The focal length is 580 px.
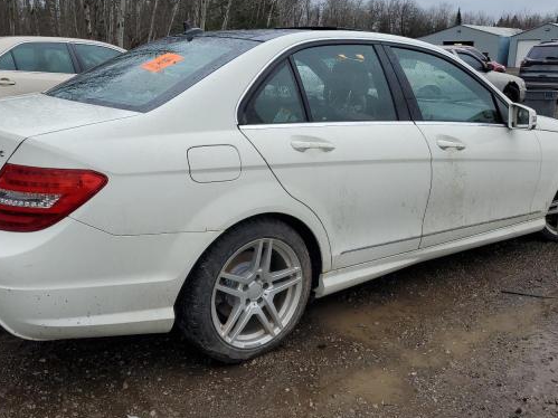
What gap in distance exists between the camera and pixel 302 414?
2529 millimetres

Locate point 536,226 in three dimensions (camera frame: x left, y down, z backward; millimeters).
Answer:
(-1918, 128, -4341)

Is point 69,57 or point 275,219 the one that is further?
point 69,57

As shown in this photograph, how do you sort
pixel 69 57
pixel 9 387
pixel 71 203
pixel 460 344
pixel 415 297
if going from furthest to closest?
pixel 69 57, pixel 415 297, pixel 460 344, pixel 9 387, pixel 71 203

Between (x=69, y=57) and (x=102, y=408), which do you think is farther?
(x=69, y=57)

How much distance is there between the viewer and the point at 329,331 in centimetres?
326

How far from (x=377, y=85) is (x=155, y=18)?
85.9 ft

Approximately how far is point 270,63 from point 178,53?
59cm

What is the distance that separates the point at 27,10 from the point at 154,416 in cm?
2902

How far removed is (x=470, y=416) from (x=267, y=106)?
167 cm

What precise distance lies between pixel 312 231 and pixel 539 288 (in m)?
1.93

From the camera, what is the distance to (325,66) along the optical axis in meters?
3.15

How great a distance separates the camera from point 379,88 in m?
3.32

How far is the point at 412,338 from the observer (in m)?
3.21

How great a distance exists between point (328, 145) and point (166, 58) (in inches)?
39.3

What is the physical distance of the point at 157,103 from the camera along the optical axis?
99.7 inches

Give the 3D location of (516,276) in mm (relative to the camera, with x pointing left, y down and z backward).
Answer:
(-1673, 477, -4115)

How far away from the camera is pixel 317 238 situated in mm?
2947

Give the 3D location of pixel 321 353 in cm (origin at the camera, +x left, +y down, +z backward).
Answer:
(-22, 75, -302)

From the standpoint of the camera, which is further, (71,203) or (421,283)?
(421,283)

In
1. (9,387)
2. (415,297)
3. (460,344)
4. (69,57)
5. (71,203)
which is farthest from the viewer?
(69,57)

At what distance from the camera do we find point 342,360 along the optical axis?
2960 millimetres

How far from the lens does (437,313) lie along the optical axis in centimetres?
352
